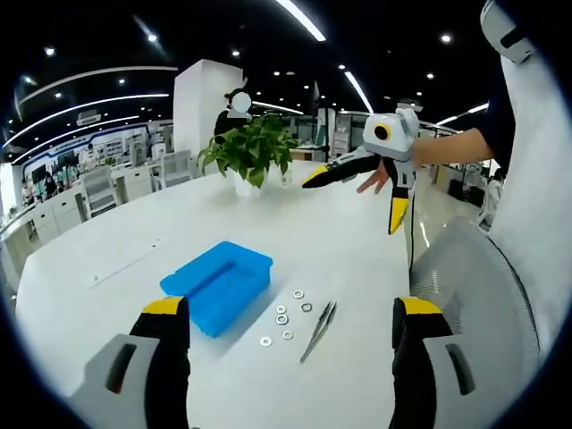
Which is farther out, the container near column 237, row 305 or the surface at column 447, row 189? The surface at column 447, row 189 is farther.
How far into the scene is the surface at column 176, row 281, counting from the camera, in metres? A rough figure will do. The surface at column 176, row 281 sits about 0.27 metres away.
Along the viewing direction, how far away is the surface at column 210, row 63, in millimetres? Somewhere near 2366 millimetres.
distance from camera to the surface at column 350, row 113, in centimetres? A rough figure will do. Maybe 497 centimetres.
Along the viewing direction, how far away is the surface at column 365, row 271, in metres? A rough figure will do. 0.36 metres, roughly.
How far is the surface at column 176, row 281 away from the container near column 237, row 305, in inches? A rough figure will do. That's roughly 5 inches.
